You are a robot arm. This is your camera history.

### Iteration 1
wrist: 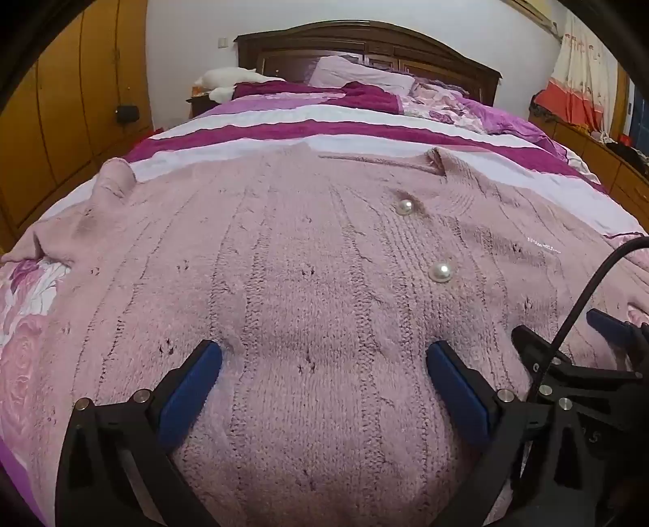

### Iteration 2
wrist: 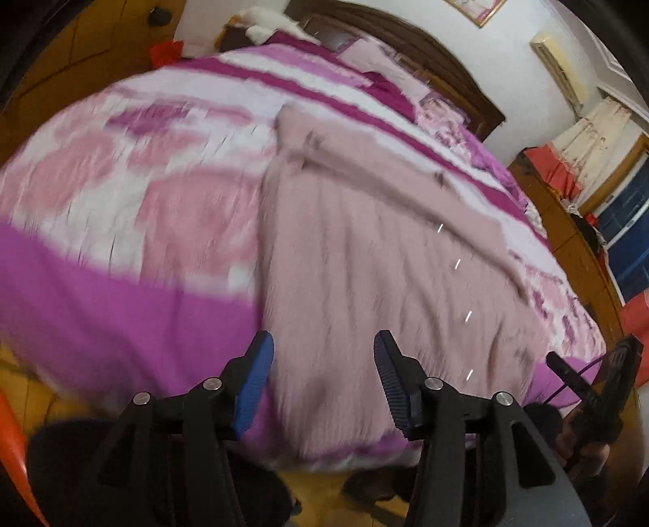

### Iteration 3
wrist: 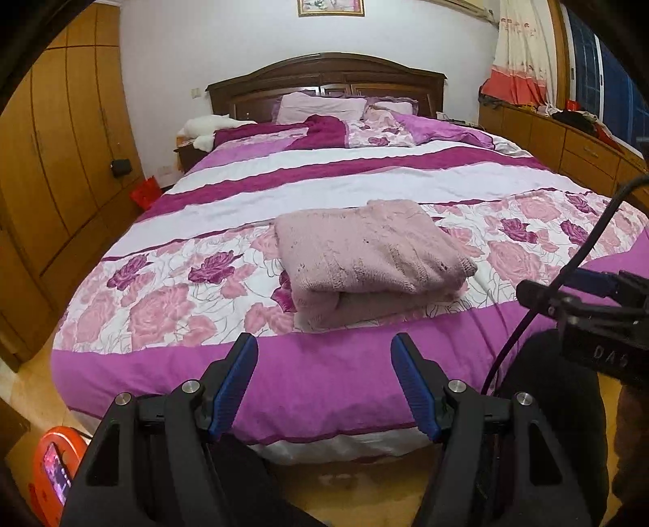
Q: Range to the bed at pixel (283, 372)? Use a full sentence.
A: Judging by eye, the bed at pixel (283, 372) is 25 centimeters from the camera.
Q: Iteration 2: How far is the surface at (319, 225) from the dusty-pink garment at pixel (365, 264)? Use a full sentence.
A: distance from the surface at (319, 225) to the dusty-pink garment at pixel (365, 264) is roughly 5 centimeters
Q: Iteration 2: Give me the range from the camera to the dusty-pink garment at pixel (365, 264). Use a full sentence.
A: The depth at the dusty-pink garment at pixel (365, 264) is 21 centimeters.
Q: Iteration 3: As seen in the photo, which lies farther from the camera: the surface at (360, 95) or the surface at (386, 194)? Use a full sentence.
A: Of the surface at (360, 95) and the surface at (386, 194), the more remote from the camera is the surface at (360, 95).
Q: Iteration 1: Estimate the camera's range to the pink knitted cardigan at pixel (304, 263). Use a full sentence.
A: The depth at the pink knitted cardigan at pixel (304, 263) is 13 centimeters.
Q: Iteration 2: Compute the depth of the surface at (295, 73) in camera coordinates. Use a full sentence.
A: From the lens, the surface at (295, 73) is about 61 centimeters away.
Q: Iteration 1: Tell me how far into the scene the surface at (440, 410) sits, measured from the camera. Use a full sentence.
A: Seen from the camera, the surface at (440, 410) lies at a depth of 8 centimeters.
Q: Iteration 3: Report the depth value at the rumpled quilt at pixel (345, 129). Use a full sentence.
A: The depth at the rumpled quilt at pixel (345, 129) is 109 centimeters.
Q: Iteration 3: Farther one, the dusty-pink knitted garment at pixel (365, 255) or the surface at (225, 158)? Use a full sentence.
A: When the dusty-pink knitted garment at pixel (365, 255) and the surface at (225, 158) are compared by camera distance, the farther is the surface at (225, 158).
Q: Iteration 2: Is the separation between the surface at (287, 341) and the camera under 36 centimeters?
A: Yep.
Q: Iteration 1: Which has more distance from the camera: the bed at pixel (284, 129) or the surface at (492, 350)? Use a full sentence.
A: Of the surface at (492, 350) and the bed at pixel (284, 129), the one with the larger depth is the bed at pixel (284, 129).
